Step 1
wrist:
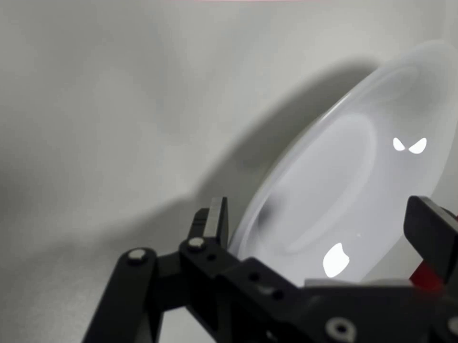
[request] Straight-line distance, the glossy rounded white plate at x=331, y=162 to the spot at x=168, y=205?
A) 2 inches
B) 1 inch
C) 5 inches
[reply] C
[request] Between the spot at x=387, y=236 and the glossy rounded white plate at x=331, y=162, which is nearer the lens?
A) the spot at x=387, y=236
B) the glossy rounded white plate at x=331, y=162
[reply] B
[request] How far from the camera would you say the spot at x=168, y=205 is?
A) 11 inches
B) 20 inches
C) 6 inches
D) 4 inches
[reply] C
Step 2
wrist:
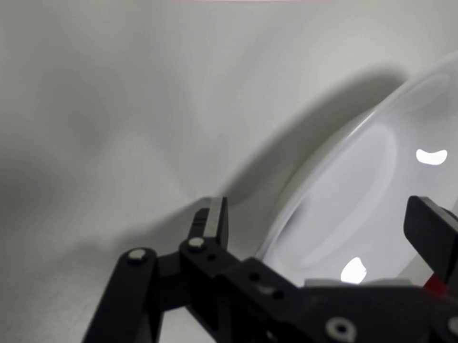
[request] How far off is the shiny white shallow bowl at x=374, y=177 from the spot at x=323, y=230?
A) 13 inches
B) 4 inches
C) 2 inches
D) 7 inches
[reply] C
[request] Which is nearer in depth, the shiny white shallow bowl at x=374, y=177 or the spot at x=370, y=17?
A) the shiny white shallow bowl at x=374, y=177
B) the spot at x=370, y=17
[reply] B
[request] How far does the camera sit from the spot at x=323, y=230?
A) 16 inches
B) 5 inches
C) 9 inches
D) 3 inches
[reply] C
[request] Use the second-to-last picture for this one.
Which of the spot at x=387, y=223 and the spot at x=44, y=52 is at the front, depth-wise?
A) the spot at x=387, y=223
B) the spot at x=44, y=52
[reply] B
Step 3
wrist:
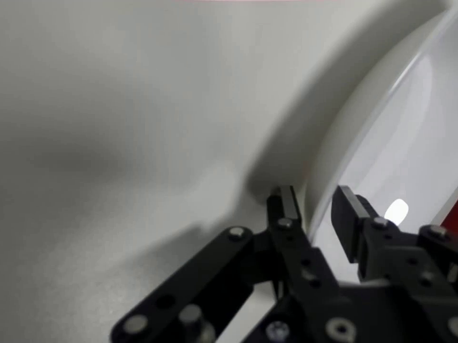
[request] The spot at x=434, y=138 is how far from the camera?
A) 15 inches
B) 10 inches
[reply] B
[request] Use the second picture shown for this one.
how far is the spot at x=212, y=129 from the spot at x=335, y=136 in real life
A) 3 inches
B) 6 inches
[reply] A
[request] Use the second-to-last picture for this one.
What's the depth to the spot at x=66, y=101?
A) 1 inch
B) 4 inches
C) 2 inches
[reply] B
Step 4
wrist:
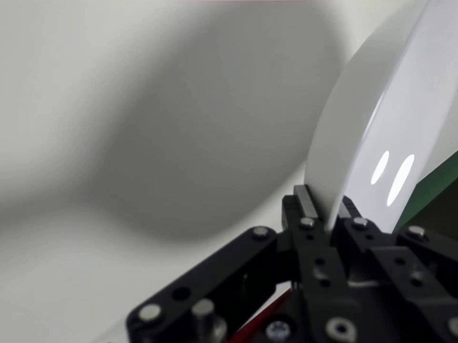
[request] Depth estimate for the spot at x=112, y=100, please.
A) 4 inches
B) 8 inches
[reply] B
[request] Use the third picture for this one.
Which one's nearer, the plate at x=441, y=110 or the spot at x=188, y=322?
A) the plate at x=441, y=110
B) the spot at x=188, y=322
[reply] B
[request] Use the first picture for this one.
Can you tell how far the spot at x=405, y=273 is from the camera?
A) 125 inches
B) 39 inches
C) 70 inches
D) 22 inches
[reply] D
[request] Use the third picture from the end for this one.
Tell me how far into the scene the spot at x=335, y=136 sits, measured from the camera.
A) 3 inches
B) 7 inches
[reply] B
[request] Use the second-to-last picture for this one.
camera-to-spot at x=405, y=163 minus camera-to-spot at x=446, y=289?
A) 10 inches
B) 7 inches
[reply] B
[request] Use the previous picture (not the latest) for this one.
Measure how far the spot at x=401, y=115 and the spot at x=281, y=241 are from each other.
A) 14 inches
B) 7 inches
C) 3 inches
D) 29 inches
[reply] B
